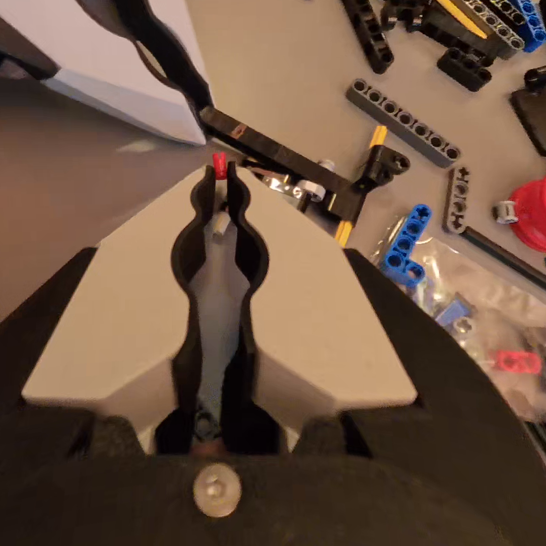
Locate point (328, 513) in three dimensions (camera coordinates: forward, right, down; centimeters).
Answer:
(5.4, 0.6, 2.7)

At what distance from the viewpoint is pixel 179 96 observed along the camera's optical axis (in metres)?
0.13

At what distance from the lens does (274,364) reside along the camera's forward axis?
73mm

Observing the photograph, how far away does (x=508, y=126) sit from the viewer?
0.19m

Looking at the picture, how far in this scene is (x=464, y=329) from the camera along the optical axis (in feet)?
0.56

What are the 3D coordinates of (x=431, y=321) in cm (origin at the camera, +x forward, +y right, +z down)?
(8.4, 2.9, 0.7)

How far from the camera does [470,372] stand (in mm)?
76

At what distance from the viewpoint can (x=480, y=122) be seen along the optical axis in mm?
190

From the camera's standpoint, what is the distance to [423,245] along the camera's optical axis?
6.80 inches

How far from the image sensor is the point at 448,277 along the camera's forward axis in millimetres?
173

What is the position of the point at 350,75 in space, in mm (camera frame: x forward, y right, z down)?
(181, 35, -93)

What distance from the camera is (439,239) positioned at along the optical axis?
0.18 metres
